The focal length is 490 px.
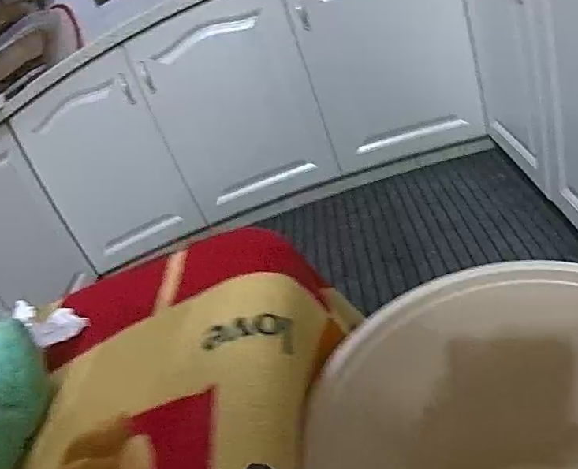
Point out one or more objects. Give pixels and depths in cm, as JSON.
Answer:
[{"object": "bin", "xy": [341, 388], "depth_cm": 29.7}]

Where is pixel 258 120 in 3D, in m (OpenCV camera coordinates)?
(-0.102, -0.333, 1.410)

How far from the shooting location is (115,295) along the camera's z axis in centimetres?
37.3

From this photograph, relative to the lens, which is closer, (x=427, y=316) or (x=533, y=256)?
(x=427, y=316)

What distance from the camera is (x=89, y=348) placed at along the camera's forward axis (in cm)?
32.3

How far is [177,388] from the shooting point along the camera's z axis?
24.8 centimetres

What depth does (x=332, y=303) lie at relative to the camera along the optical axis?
1.194ft

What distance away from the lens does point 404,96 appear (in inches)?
53.62

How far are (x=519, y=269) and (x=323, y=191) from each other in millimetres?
1224

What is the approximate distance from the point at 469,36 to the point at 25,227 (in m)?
1.392

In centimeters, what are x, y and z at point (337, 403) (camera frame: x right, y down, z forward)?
(2.8, 10.5, 29.0)

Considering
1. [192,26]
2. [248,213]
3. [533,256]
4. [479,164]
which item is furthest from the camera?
[248,213]

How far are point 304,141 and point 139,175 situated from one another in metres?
0.523

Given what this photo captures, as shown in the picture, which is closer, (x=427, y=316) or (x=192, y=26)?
(x=427, y=316)

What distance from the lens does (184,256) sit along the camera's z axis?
373 millimetres

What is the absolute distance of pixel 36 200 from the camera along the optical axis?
144.0 centimetres

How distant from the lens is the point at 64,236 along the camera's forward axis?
60.74 inches

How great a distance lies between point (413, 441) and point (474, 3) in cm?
115.9
